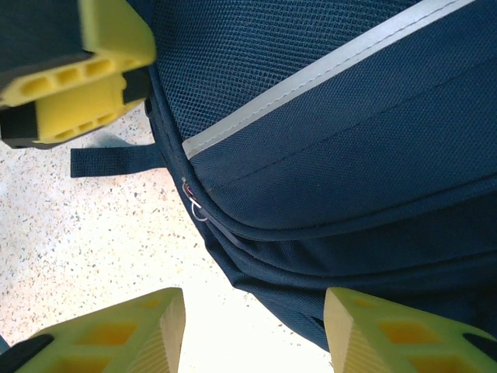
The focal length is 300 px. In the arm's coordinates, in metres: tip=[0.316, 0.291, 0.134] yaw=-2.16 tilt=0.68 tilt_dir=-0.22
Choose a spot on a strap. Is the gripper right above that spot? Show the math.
Strap: pixel (92, 162)
Spot straight below the gripper: (302, 266)
Gap right in the picture ≈ -0.173 m
Gap up in the picture ≈ 0.083 m
Picture right, in the arm's axes = (cos(yaw), sin(yaw)) = (cos(-2.16), sin(-2.16)) = (-0.556, -0.831)
Picture up, in the arm's axes = (-sin(yaw), cos(yaw)) = (0.831, -0.556)
Move = gap right * picture right + gap up * picture up = -0.173 * (-0.556, -0.831) + 0.083 * (0.831, -0.556) = (0.165, 0.098) m
Goal = tip + move = (0.316, 0.291) + (0.165, 0.098) = (0.481, 0.389) m
Distance to move = sqrt(0.165^2 + 0.098^2) = 0.192 m
Lined up (within 0.02 m)? 0.192 >= 0.02, so no
